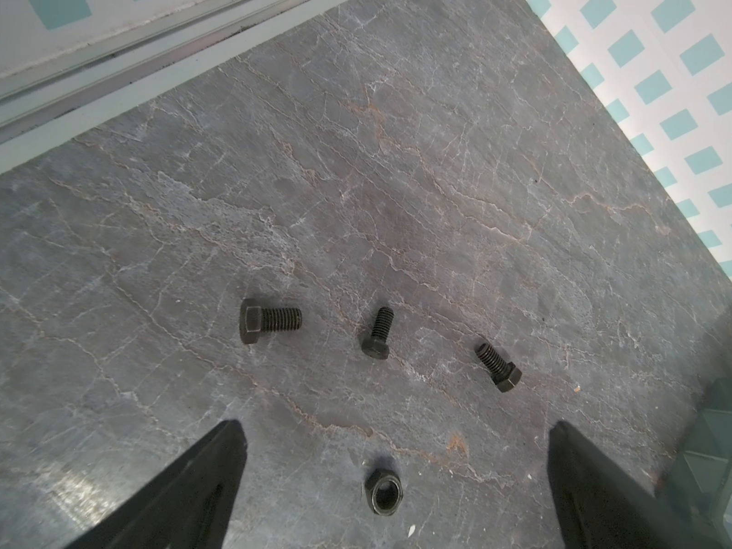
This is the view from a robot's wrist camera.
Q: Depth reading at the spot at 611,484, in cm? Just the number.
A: 6.7
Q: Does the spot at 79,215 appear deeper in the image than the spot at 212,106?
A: No
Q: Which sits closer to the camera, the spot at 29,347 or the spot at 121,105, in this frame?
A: spot at 29,347
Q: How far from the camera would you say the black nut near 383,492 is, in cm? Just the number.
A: 20.1
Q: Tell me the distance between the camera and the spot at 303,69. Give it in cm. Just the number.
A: 24.6
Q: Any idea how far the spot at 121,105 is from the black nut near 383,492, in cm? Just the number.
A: 28.1
